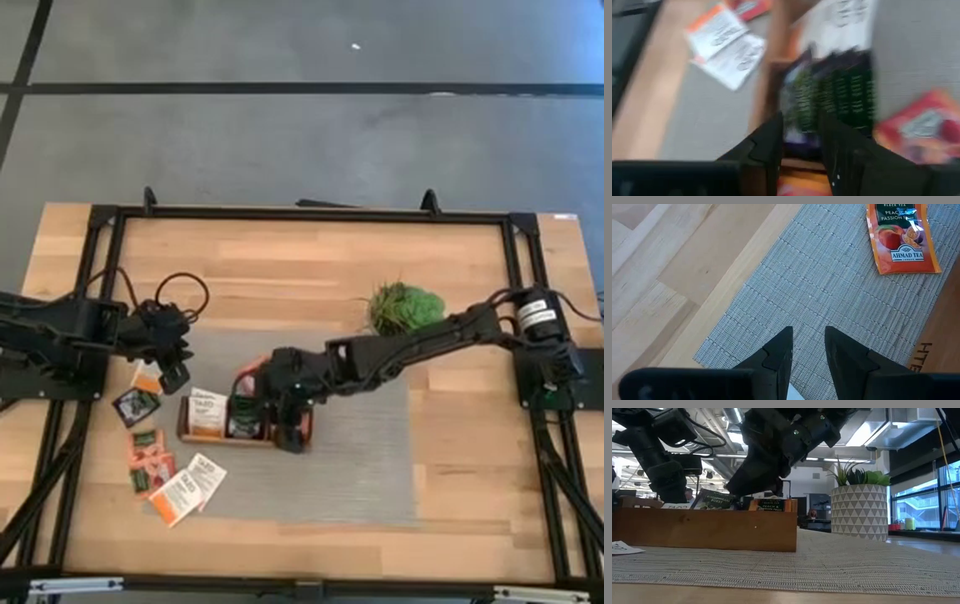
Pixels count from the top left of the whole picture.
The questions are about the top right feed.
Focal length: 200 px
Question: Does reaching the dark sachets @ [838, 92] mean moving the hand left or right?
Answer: I'd say right.

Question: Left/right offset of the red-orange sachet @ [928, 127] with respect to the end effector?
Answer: Roughly 0.104 m right for the red-orange sachet @ [928, 127].

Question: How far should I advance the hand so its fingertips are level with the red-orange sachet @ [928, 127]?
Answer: 0.041 m forward.

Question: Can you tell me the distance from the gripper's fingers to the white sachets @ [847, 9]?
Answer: About 0.096 m.

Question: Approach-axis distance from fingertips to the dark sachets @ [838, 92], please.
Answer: I'd say 0.012 m.

